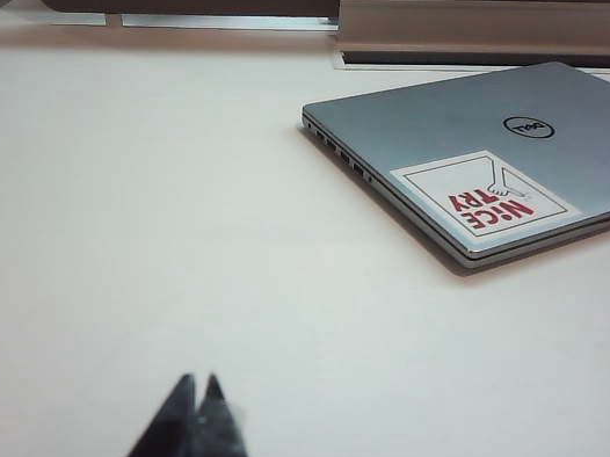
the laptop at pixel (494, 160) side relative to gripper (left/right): Right.
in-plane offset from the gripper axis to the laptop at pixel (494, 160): Right: 19.2 centimeters; down: 10.0 centimeters.
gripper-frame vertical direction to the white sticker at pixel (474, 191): Down.
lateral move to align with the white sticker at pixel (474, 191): Right: 16.2 centimeters.
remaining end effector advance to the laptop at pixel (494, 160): 29.9 centimeters.
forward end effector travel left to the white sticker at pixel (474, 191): 25.5 centimeters.
